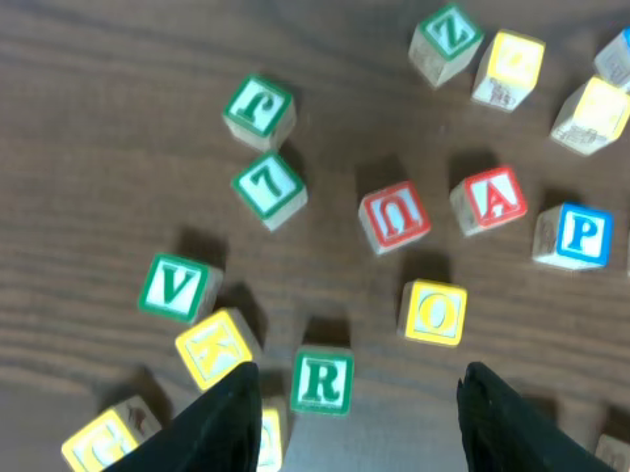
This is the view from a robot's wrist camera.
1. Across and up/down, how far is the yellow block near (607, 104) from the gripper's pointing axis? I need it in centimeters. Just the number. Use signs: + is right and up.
14.8, 3.2
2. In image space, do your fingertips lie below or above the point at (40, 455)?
above
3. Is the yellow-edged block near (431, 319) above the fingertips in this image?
yes
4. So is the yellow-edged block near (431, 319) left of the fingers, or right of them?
right
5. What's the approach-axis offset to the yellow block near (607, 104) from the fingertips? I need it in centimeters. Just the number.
18.8
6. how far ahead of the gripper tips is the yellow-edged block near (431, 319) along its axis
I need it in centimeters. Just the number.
11.2
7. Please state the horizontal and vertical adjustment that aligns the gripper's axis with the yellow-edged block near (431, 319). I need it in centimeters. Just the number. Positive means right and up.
3.9, -6.6
